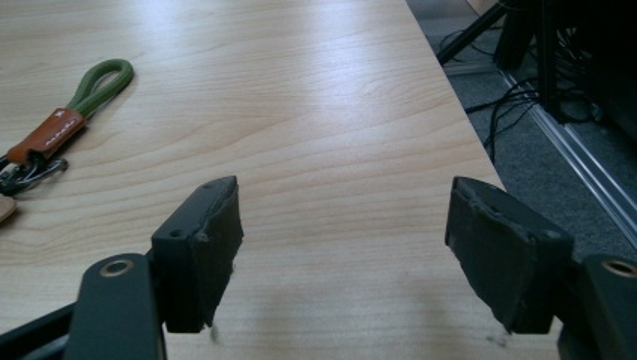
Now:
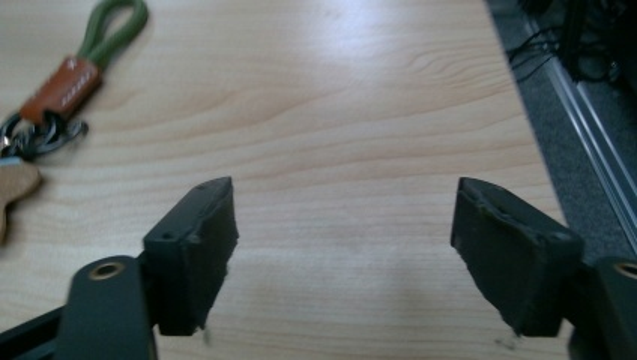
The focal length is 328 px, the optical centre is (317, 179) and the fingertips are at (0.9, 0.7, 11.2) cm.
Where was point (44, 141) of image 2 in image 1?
[25, 177]
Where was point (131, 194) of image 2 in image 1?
[99, 216]
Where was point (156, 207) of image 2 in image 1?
[121, 226]
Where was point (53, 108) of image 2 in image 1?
[36, 148]
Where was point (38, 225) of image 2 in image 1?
[5, 251]
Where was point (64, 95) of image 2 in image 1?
[49, 138]
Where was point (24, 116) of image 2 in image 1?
[11, 156]
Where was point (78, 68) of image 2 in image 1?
[65, 116]
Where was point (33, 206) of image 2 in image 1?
[4, 234]
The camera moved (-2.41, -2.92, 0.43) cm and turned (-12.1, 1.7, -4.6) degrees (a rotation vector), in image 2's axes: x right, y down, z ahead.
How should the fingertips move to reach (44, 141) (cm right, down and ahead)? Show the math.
Same point in image 1: (25, 177)
Lens distortion: small
Corrected for the turn = (25, 177) rotated by (12.1, -1.7, 4.6) degrees = (1, 80)
Shift in y = 80 - 141 = -61 px
Pixels from centre = 80 - 179 = -99 px
Depth = (focal length · move down - pixels from centre · move ahead) / shift = (328 · (-2.92) - (-99) · 0.43) / (-61) = (-957.76 - (-42.57)) / (-61) = -915.19 / (-61) = 15.0 cm
Right of the camera ≈ -12.7 cm
Down from the camera ≈ -1.8 cm
From the fingertips = (right, down, depth) - fingertips = (-12.7, -1.8, 15.0) - (0.9, 0.7, 11.2) = (-13.6, -2.5, 3.8) cm
Between the fingers? no
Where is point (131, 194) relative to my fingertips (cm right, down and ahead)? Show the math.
Same point in image 1: (99, 216)
Lens distortion: small
Corrected for the turn = (99, 216) rotated by (12.1, -1.7, 4.6) degrees = (84, 128)
Shift in y = 128 - 194 = -66 px
Pixels from centre = 128 - 179 = -51 px
Depth = (focal length · move down - pixels from centre · move ahead) / shift = (328 · (-2.92) - (-51) · 0.43) / (-66) = (-957.76 - (-21.93)) / (-66) = -935.83 / (-66) = 14.2 cm
Right of the camera = (x - centre x) · depth / focal length = (131 - 317) · 14.2 / 328 = -8.1 cm
Down from the camera = (y - centre y) · depth / focal length = (194 - 179) · 14.2 / 328 = 0.6 cm
From the fingertips = (right, down, depth) - fingertips = (-8.1, 0.6, 14.2) - (0.9, 0.7, 11.2) = (-9.0, -0.1, 3.0) cm
Between the fingers? no
